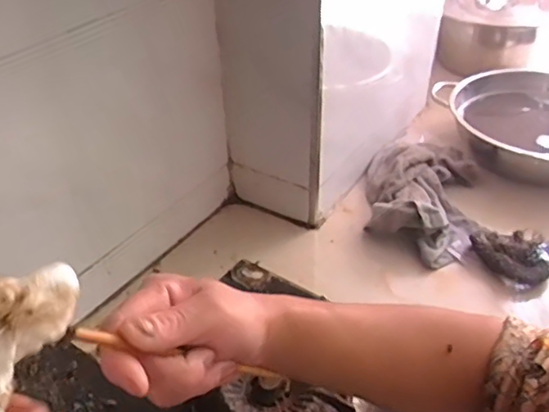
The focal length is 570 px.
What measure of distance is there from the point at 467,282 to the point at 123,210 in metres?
0.498

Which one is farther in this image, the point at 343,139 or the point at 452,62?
the point at 452,62

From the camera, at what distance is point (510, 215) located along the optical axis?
1.087 metres

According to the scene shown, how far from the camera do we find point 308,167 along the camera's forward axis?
0.866 metres

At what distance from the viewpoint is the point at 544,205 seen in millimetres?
1047

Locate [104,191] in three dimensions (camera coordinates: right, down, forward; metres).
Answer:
(-0.218, -0.019, 0.730)

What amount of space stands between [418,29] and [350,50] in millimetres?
199

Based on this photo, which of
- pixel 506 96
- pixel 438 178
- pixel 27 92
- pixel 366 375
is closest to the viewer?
pixel 366 375

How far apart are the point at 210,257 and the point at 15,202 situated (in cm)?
33.2

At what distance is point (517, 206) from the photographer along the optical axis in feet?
3.485

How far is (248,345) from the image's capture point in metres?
0.323

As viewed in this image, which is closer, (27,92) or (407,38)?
(27,92)

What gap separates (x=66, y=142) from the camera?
661mm

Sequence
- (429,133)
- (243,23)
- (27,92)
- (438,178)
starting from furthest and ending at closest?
(429,133) > (438,178) > (243,23) > (27,92)

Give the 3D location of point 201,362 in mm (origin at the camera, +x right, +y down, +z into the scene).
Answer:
(-38, 82, 299)

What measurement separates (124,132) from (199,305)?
0.487 meters

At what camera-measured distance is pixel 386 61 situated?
43.87 inches

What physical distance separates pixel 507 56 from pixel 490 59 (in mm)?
38

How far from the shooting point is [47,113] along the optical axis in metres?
0.625

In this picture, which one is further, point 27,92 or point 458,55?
point 458,55

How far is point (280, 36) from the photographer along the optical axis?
74.9 centimetres

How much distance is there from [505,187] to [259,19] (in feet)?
1.842

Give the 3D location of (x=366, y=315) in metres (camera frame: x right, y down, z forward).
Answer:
(0.061, 0.072, 0.377)
